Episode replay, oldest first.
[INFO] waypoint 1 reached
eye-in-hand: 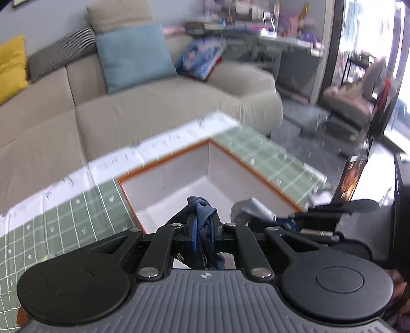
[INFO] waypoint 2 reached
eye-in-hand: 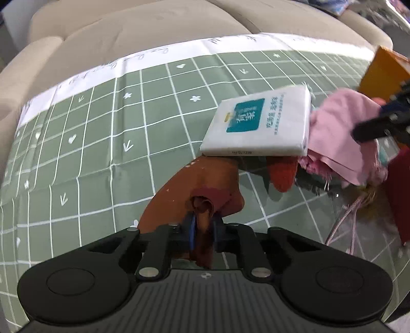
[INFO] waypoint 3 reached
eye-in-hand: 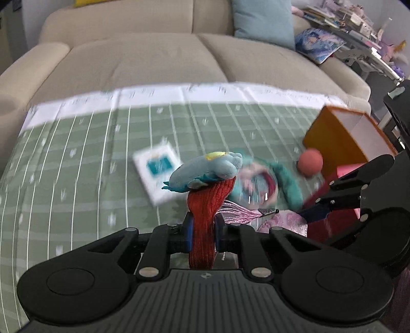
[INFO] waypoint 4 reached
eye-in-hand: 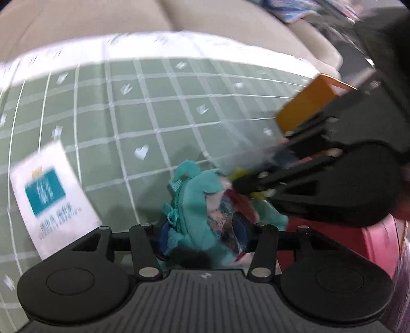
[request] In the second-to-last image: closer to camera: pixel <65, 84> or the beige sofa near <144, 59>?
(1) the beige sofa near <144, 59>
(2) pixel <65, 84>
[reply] 2
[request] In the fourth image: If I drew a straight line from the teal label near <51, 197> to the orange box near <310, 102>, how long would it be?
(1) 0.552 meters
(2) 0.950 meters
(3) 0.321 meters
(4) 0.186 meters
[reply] 3
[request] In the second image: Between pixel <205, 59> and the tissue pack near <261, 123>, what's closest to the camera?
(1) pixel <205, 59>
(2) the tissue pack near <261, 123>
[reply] 2
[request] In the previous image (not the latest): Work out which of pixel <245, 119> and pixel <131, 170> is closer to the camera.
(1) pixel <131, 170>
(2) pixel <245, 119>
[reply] 1
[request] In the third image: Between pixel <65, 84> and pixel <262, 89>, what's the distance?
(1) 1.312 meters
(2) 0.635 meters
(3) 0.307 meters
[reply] 2
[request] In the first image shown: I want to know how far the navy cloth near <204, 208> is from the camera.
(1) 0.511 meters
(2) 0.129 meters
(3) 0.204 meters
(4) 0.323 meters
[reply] 2
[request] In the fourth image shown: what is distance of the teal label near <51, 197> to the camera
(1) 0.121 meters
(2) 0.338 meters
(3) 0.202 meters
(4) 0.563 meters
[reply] 1
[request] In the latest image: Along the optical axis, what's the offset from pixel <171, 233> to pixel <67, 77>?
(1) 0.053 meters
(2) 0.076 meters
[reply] 2
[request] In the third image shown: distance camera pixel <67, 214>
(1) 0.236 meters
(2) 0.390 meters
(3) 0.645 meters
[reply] 1
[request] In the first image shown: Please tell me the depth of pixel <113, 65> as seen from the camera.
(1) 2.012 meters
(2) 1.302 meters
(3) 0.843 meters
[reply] 3
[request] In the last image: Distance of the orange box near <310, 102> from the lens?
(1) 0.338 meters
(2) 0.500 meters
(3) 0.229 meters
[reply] 3
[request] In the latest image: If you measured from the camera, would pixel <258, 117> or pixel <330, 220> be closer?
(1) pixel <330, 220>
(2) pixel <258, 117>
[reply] 1
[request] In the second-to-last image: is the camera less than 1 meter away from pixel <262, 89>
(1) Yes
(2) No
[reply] 1
